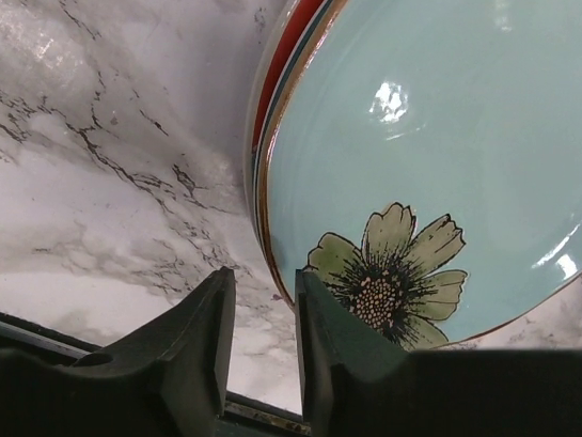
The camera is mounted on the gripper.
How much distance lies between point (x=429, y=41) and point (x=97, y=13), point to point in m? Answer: approx 0.113 m
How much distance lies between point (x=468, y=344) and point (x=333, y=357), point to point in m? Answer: approx 0.275 m
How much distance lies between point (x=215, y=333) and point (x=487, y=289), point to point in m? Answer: approx 0.161 m
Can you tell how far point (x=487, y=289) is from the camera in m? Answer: 0.221 m, roughly.
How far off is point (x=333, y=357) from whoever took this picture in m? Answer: About 0.074 m from the camera.
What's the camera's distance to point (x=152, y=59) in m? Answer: Roughly 0.149 m from the viewpoint.
